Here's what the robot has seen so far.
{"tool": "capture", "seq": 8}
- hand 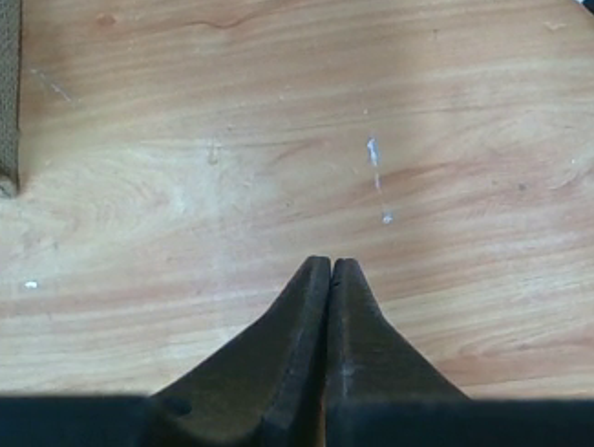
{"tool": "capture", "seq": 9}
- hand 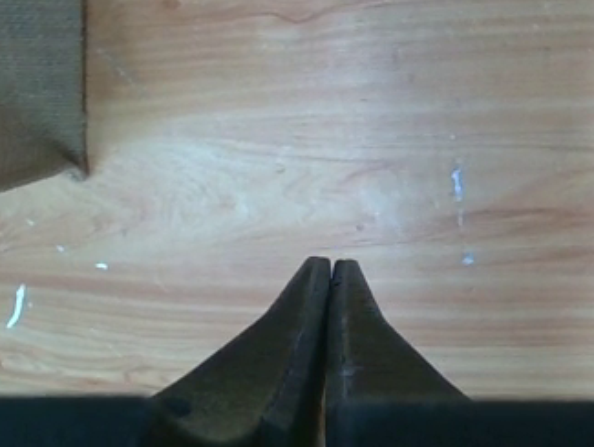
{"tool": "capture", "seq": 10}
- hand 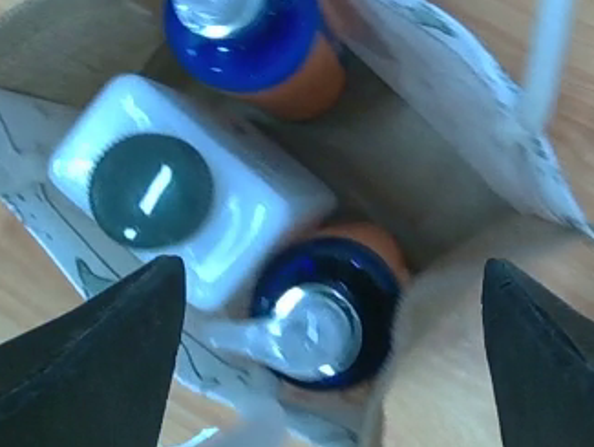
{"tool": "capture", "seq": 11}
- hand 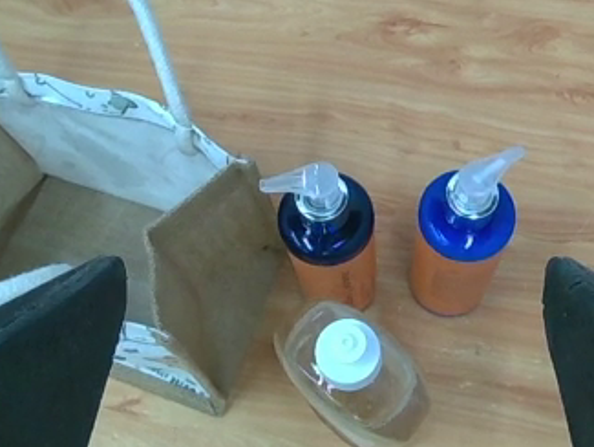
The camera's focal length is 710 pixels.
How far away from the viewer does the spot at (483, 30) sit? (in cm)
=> 60.2cm
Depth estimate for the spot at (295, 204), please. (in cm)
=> 40.1cm
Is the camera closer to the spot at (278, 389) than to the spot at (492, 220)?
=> No
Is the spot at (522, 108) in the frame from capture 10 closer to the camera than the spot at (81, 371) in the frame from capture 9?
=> Yes
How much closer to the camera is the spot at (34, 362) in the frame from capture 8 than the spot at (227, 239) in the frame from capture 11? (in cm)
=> 7.3cm
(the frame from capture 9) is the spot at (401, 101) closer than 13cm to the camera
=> No
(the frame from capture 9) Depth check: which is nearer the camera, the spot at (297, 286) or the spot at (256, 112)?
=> The spot at (297, 286)
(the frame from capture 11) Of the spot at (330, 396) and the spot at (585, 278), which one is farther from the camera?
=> The spot at (330, 396)
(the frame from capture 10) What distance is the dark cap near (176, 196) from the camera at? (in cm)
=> 21.5cm
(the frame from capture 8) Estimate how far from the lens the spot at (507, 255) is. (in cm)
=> 33.1cm
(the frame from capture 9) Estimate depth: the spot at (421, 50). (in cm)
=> 26.7cm
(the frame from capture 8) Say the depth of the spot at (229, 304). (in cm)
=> 36.4cm
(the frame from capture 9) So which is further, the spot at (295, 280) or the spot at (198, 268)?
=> The spot at (198, 268)
